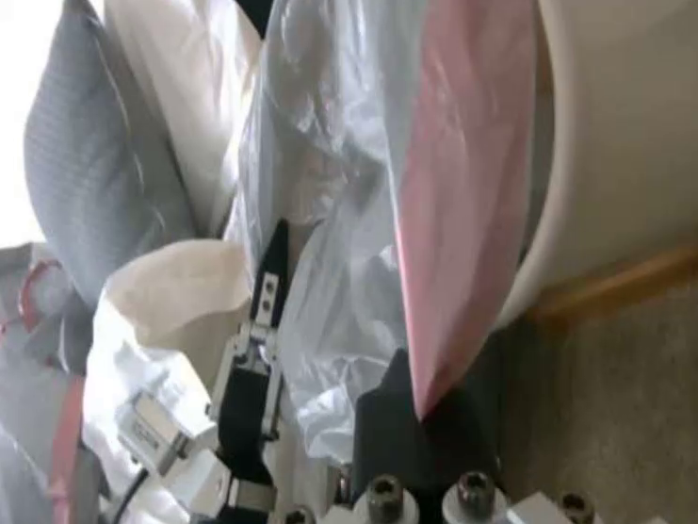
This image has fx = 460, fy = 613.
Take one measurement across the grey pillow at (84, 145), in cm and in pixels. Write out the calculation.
True size ~ 21.1 cm
Edge pixels: (26, 177), (149, 111)
Apparent size = sqrt((149 - 26)**2 + (177 - 111)**2) = 140 px
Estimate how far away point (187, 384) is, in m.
0.403
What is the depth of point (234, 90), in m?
0.679
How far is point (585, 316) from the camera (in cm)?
72.8
